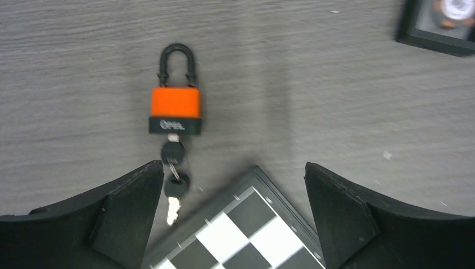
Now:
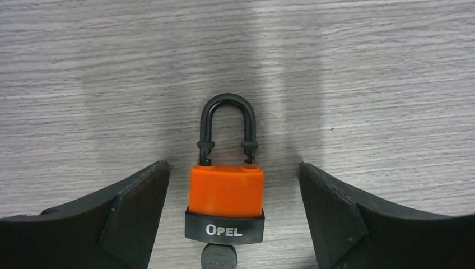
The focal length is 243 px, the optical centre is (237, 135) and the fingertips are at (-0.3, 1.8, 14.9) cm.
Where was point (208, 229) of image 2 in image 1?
[162, 125]
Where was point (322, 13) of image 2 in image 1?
out of view
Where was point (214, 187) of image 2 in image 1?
[166, 98]
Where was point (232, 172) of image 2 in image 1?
[178, 89]
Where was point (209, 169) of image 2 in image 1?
[164, 88]
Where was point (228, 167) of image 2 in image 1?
[177, 88]
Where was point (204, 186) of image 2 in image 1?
[160, 99]
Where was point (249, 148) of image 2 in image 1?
[190, 77]
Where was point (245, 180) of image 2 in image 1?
[186, 93]
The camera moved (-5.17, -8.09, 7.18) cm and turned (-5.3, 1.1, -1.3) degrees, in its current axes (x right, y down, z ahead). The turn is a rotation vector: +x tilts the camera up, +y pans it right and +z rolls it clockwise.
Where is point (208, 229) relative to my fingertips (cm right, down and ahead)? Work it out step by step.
In image 1: (162, 125)
Lens distortion: small
Without the rotation = (162, 125) rotated by (5.3, -1.1, 1.3) degrees = (157, 100)
Parallax in y = 100 - 229 = -129 px
Pixels from centre = 100 - 135 = -35 px
Depth = (focal length * move down - pixels from centre * move ahead) / parallax = (243 * (-8.09) - (-35) * 7.18) / (-129) = (-1965.87 - (-251.3)) / (-129) = -1714.57 / (-129) = 13.3 cm
Right of the camera = (x - centre x) * depth / focal length = (208 - 237) * 13.3 / 243 = -1.6 cm
Down from the camera = (y - centre y) * depth / focal length = (229 - 135) * 13.3 / 243 = 5.1 cm
Offset = (right, down, depth) - fingertips = (-1.6, 5.1, 13.3) - (-0.3, 1.8, 14.9) = (-1.3, 3.3, -1.6) cm
If I closed now, would that point be between the fingertips? maybe
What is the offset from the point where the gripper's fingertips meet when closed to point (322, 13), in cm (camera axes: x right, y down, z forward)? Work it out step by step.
In image 1: out of view, so can't triangulate
Depth: about 13.2 cm
Right of the camera = (x - centre x) * depth / focal length = (322 - 237) * 13.2 / 243 = 4.6 cm
Down from the camera = (y - centre y) * depth / focal length = (13 - 135) * 13.2 / 243 = -6.6 cm
Offset = (right, down, depth) - fingertips = (4.6, -6.6, 13.2) - (-0.3, 1.8, 14.9) = (4.9, -8.4, -1.7) cm
If I closed now, would that point be between the fingertips? no
